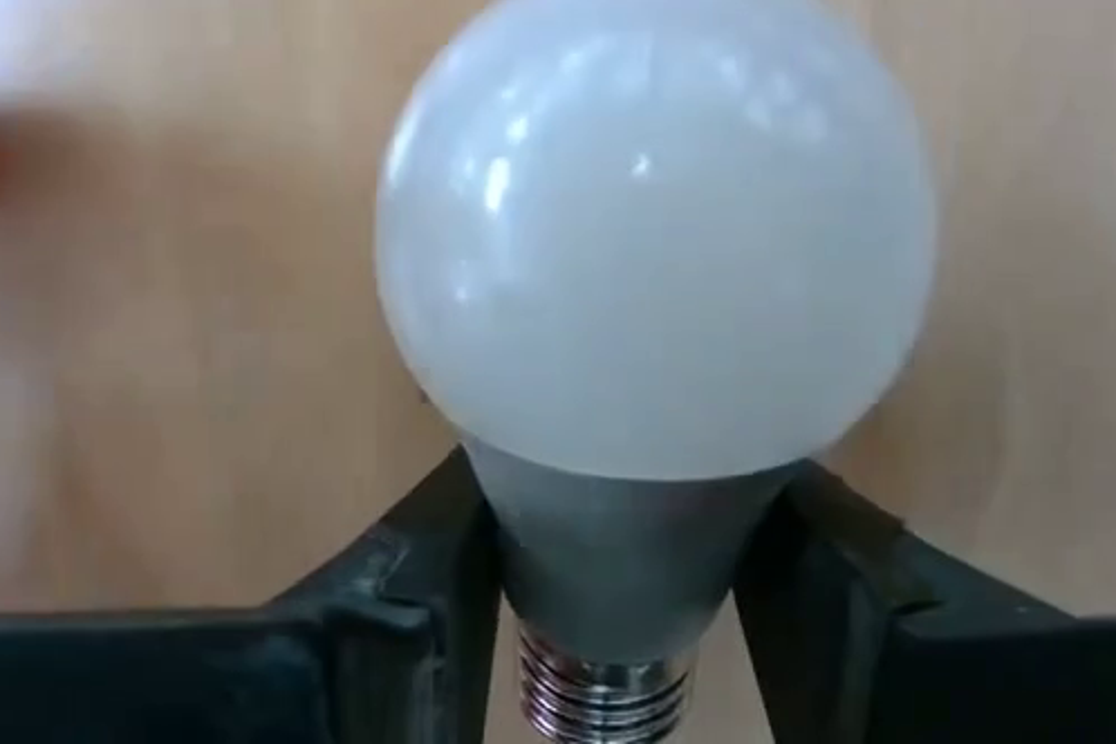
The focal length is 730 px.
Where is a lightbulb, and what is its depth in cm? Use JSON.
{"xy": [657, 209], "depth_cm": 6.4}
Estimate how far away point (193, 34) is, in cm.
13.5
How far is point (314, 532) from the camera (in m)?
0.141
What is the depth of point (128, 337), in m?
0.143
